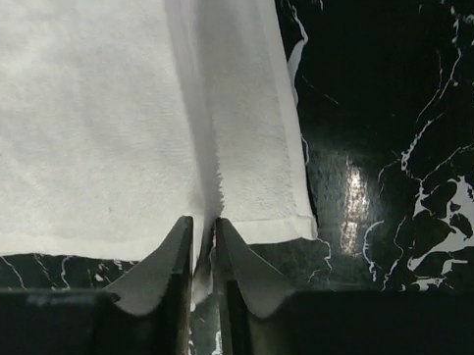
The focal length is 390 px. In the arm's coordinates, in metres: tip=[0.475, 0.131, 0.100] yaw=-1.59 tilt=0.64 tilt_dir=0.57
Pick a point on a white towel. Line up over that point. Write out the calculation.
White towel: pixel (52, 134)
Going straight down, the gripper lands at: (259, 164)
Offset right in the image ~ -0.142 m
Offset up in the image ~ 0.007 m
Image right, in the arm's axes = (cos(yaw), sin(yaw)) = (cos(-1.59), sin(-1.59)) = (-0.019, -1.000)
Image up, in the arm's axes = (-sin(yaw), cos(yaw)) = (1.000, -0.019)
Move = offset right * image right + offset up * image up = -0.142 * (-0.019, -1.000) + 0.007 * (1.000, -0.019) = (0.010, 0.142) m
Target = tip + move = (0.475, 0.131) + (0.010, 0.142) = (0.485, 0.273) m
Length of the move = sqrt(0.010**2 + 0.142**2) = 0.142 m
Lined up to begin with (within 0.02 m)? 0.142 >= 0.02, so no
